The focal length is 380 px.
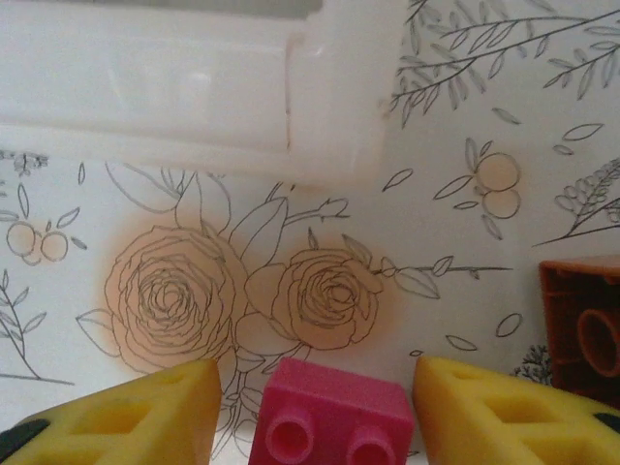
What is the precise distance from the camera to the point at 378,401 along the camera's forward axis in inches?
3.15

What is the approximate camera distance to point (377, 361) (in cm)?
9.5

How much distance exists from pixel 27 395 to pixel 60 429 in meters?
0.061

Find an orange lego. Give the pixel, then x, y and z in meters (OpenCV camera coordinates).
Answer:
[581,329], at (0.059, 0.022, 0.082)

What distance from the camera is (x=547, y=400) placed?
6.7 centimetres

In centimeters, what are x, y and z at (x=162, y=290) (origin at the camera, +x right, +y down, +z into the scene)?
(-4.1, 1.6, 10.2)

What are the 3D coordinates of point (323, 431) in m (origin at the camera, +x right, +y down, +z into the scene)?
(0.002, 0.040, 0.076)

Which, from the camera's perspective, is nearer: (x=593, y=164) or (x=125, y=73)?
(x=125, y=73)

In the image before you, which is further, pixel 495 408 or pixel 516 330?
pixel 516 330

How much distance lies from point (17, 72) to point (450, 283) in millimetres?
98

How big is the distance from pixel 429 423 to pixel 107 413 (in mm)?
65

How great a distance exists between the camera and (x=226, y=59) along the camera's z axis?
0.056 metres

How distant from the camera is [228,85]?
0.195 ft

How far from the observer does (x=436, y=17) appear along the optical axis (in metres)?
0.096

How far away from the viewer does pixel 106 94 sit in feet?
0.214

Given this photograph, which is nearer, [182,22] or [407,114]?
[182,22]

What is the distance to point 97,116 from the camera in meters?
0.069

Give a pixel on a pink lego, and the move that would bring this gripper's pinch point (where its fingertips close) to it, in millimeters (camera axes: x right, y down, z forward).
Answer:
(329, 421), offset (2, 3, -17)

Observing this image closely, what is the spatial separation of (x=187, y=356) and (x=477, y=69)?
105 mm
